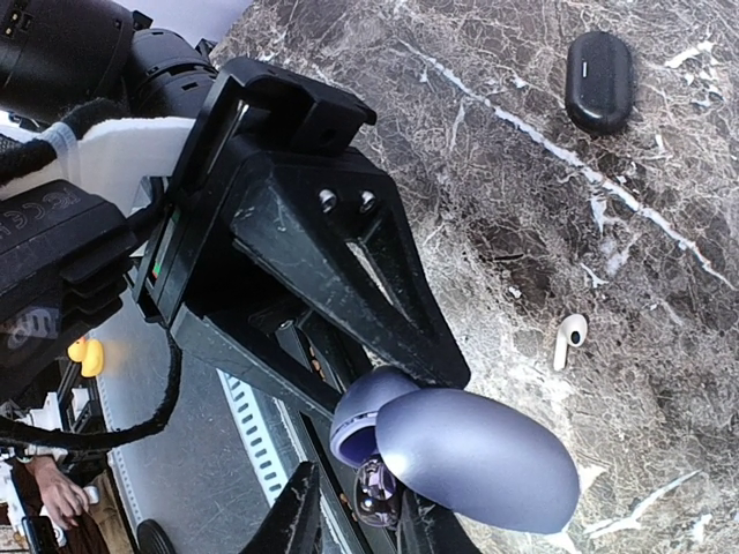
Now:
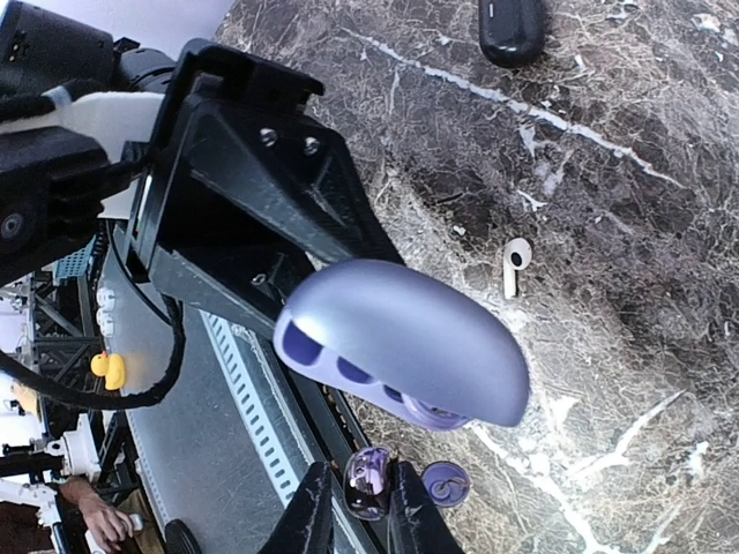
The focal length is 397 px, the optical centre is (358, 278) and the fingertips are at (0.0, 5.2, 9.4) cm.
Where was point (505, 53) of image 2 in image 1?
[589, 118]
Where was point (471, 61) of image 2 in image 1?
[548, 114]
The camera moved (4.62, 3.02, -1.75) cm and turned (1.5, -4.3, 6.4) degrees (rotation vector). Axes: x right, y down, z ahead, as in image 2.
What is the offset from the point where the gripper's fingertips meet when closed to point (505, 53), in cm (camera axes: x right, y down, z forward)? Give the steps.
Match in image 1: (589, 118)
Lens distortion: too large to triangulate
Depth by eye ~ 18.4 cm
Right of the camera ~ 8.1 cm
Down from the camera ~ -12.4 cm
Offset = (right, down, depth) - fingertips = (8.1, -12.4, 18.4) - (0.0, 5.2, 9.4) = (8.1, -17.6, 9.0) cm
Is that point where the fingertips would close? no
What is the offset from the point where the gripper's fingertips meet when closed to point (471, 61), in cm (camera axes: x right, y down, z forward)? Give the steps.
Match in image 1: (548, 114)
Lens distortion: too large to triangulate
Depth by eye ~ 21.6 cm
Right of the camera ~ 7.1 cm
Down from the camera ~ -13.6 cm
Offset = (right, down, depth) - fingertips = (7.1, -13.6, 21.6) - (0.0, 5.2, 9.4) = (7.1, -18.8, 12.2) cm
Is that point where the fingertips would close? no
